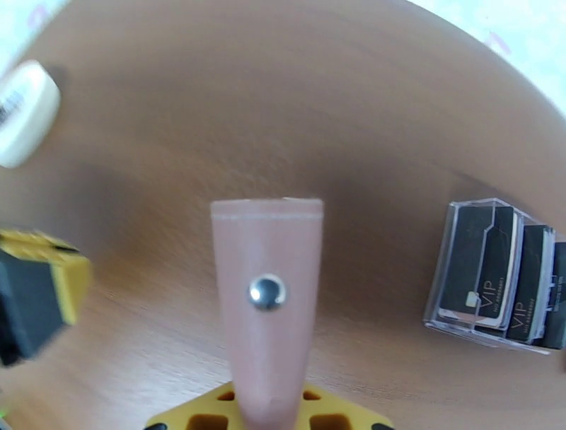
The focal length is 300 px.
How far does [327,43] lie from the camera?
24.6 centimetres

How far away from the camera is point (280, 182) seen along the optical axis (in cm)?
21.8

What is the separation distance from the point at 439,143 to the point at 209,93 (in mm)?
210

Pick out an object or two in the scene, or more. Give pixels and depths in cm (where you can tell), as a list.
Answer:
- dark cards [495,269]: 16.7 cm
- pink holder [267,283]: 4.8 cm
- clear stand [436,297]

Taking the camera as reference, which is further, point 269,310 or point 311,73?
point 311,73

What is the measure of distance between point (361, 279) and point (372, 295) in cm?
1.6

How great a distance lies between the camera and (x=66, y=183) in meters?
0.207

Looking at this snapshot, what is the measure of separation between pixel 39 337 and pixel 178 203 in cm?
13.9

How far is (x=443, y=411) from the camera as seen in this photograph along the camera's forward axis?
0.192m

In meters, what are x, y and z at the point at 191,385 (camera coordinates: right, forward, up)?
(-0.063, 0.190, -0.111)

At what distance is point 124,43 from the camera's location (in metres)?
0.235

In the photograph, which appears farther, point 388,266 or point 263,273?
point 388,266

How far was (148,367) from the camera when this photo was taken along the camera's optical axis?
190mm

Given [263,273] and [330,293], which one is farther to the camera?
[330,293]

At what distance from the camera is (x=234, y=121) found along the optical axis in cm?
22.4

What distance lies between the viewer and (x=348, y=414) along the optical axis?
0.066 m

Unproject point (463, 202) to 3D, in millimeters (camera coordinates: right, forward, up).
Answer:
(157, 213, 26)

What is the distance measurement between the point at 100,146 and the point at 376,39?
293mm
